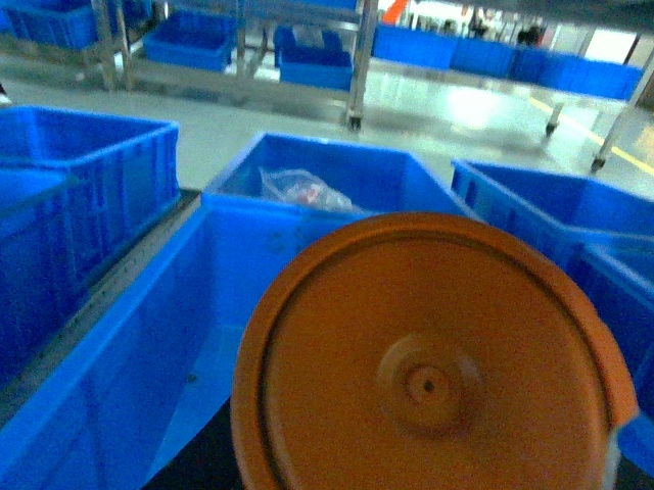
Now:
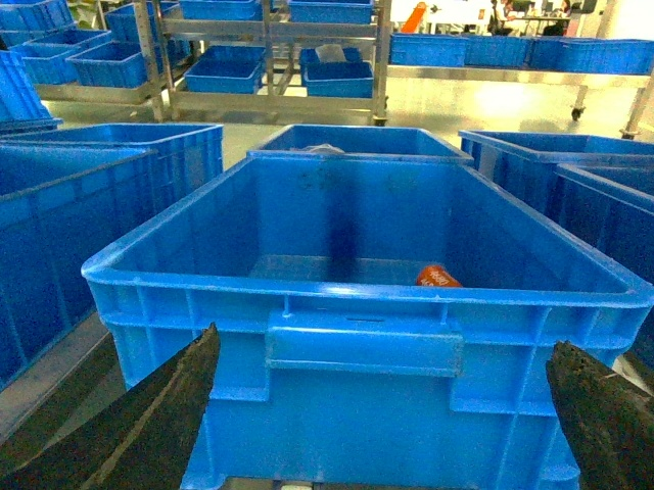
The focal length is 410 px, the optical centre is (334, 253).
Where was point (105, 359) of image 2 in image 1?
out of view
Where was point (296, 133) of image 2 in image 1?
[267, 145]
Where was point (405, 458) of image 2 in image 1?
out of view
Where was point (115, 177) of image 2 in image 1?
[5, 228]
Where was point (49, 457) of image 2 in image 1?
on the gripper
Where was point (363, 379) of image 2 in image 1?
out of view
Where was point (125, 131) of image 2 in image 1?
[53, 118]
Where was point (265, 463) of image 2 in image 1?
out of view
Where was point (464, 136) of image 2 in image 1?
[458, 168]
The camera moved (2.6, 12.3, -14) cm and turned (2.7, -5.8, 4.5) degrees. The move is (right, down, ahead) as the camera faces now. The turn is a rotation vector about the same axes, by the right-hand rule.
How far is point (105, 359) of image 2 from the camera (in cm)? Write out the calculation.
In image 1: out of view, so can't triangulate
Estimated depth: about 41.3 cm
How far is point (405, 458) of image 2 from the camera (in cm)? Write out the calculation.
In image 1: out of view, so can't triangulate
Estimated depth: about 26.3 cm
